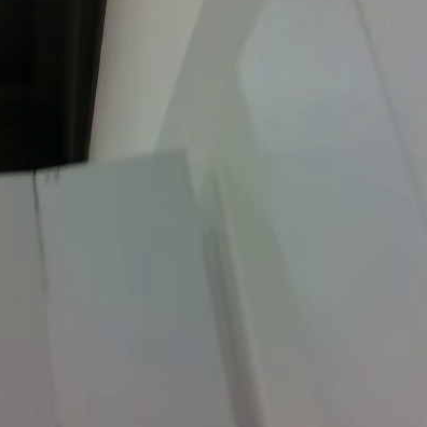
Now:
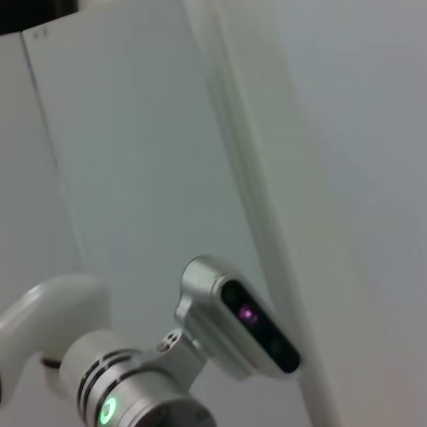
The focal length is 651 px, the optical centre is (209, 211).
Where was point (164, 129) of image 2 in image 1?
[153, 284]
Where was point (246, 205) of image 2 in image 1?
[221, 369]
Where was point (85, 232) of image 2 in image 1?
[59, 375]
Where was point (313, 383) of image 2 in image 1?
out of view
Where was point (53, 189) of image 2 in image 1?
[35, 327]
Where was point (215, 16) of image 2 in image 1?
[215, 188]
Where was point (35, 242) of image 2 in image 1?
[6, 379]
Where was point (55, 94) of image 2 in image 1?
[55, 236]
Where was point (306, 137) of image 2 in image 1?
[287, 317]
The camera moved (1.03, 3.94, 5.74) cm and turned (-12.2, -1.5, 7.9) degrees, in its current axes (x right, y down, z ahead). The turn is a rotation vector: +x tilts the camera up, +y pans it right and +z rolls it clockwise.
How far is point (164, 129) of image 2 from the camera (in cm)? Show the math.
Match in image 1: (153, 284)
Lens distortion: small
Corrected for the turn = (153, 284) rotated by (12.2, 1.5, -7.9) degrees = (171, 151)
Shift in y = 151 - 129 = 22 px
Pixels from centre = 151 - 211 = -60 px
Depth = (focal length · move down - pixels from centre · move ahead) / shift = (651 · 3.94 - (-60) · 5.74) / 22 = (2564.94 - (-344.4)) / 22 = 2909.34 / 22 = 132.2 cm
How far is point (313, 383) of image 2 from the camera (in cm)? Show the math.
Match in image 1: out of view, so can't triangulate
Estimated depth ≈ 129.3 cm
